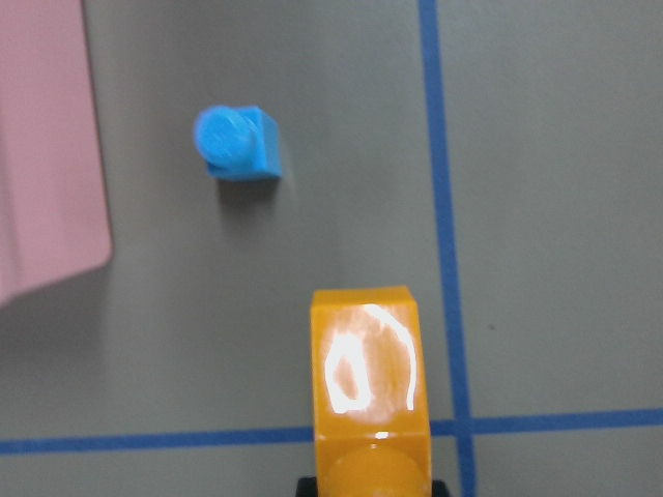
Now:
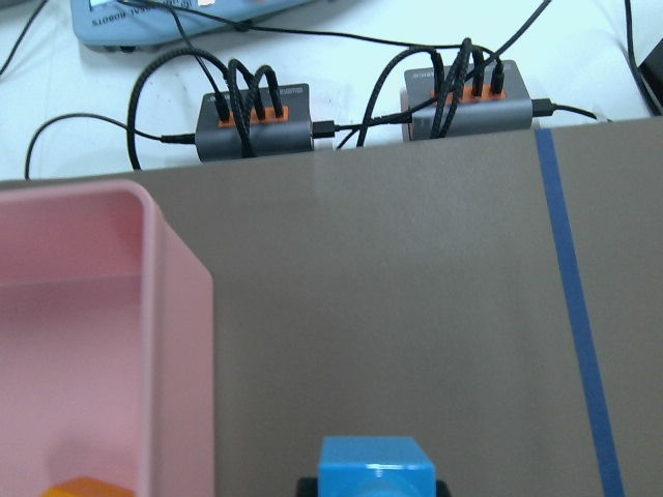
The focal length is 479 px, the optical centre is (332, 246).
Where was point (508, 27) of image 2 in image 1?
out of view
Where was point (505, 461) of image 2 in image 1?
[342, 55]
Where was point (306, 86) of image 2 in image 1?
out of view
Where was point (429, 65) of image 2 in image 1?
out of view
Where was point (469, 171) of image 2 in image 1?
out of view
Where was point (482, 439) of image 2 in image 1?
[324, 37]
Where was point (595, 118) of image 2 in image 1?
out of view
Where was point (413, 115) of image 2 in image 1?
out of view
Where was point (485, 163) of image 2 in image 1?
out of view
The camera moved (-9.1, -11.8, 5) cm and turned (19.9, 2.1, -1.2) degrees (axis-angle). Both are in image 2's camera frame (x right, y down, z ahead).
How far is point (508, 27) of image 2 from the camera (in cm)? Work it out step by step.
Same point in image 1: out of view, so can't triangulate
Depth ≈ 43.8 cm
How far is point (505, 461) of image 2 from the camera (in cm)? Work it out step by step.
Same point in image 1: (342, 55)
Lens distortion: small
Corrected for the turn = (342, 55) rotated by (-19.9, -2.1, 1.2) degrees = (326, 231)
Parallax in y = 231 - 461 = -230 px
Pixels from centre = 231 - 246 = -15 px
Depth = (focal length * move down - pixels from centre * move ahead) / parallax = (479 * (-11.8) - (-15) * 5) / (-230) = (-5652.2 - (-75)) / (-230) = -5577.2 / (-230) = 24.2 cm
